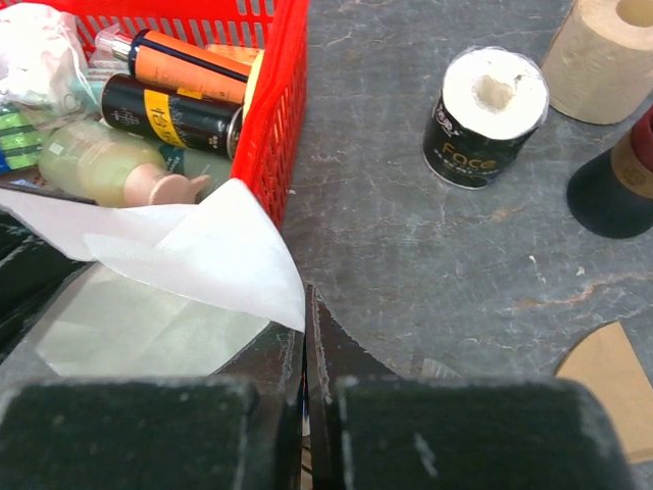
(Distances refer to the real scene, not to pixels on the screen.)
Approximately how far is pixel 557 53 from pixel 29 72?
0.571m

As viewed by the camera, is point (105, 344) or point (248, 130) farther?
point (248, 130)

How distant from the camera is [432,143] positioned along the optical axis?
467 millimetres

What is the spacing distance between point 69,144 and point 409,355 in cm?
39.3

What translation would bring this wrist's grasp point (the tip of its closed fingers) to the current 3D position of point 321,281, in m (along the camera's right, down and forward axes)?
(0.002, 0.020, 0.317)

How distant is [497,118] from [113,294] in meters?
0.363

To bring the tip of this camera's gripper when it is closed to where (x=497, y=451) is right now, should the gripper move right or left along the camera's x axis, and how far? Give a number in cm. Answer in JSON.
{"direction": "right", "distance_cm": 1.9}

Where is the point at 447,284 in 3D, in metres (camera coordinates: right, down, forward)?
(0.124, 0.040, 0.456)

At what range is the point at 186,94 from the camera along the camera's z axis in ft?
1.374

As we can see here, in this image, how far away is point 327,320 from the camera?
112 mm

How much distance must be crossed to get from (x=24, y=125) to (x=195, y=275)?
400 millimetres

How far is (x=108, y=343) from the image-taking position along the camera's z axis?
153 mm

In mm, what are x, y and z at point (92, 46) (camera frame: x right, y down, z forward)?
(-272, -230, 498)

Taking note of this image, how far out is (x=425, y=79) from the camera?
55.1cm

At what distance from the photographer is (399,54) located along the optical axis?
0.568m

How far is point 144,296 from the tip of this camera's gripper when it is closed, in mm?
57

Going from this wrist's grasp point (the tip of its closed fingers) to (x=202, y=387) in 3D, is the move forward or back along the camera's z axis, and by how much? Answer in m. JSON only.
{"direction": "back", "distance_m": 0.115}

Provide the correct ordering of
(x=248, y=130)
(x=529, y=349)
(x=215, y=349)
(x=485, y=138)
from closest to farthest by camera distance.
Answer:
(x=215, y=349), (x=248, y=130), (x=485, y=138), (x=529, y=349)

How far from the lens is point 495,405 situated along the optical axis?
34 mm

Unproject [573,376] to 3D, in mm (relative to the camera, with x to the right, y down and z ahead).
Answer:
(229, 122, 413)

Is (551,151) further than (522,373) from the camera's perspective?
Yes

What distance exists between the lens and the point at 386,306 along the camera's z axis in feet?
1.483

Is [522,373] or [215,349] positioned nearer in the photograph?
[215,349]

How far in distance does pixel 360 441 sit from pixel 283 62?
0.276 meters

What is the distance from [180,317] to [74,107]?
1.449 feet

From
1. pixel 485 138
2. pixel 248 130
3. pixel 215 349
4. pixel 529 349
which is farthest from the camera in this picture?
pixel 529 349

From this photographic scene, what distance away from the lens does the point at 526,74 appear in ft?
1.338
